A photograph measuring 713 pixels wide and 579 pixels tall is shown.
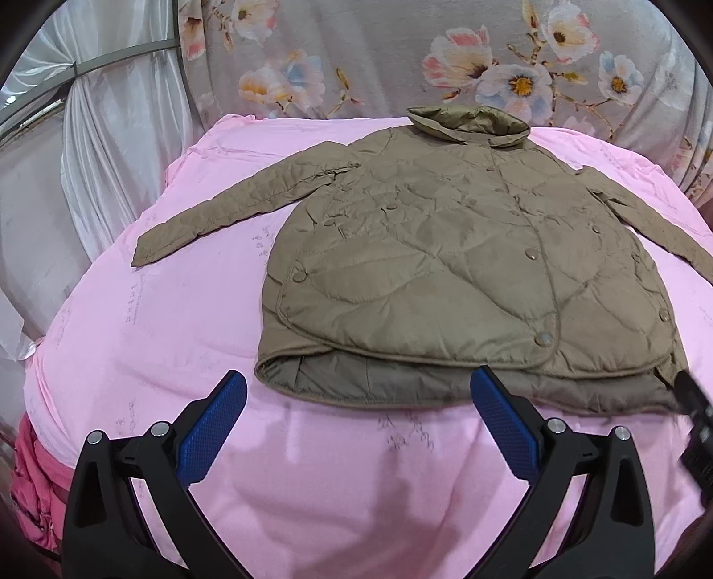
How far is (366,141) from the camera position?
49.4 cm

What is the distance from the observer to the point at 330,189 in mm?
388

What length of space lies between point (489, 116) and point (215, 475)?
2.214 feet

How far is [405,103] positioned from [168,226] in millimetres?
643

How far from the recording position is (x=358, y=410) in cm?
18.4

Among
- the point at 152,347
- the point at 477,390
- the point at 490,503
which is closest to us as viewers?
the point at 477,390

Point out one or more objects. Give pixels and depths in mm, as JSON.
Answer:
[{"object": "pink sheet", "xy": [156, 348], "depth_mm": 238}, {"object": "grey floral cloth", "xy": [401, 58], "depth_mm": 496}, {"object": "olive-brown quilted jacket", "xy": [446, 250], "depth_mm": 224}]

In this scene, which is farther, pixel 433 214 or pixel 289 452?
pixel 433 214

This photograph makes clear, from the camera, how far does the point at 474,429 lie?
6.30 inches

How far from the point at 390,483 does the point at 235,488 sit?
0.364 ft

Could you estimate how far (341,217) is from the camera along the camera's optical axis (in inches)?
12.63

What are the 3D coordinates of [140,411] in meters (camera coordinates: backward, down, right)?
(-0.188, 0.121, -0.214)

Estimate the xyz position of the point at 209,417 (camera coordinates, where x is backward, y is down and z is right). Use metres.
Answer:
(-0.075, 0.043, -0.049)

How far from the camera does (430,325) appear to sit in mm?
178

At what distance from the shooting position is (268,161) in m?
0.533

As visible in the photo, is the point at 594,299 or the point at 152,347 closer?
the point at 594,299

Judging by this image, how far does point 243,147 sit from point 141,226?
303mm

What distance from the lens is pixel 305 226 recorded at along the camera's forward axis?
1.053ft
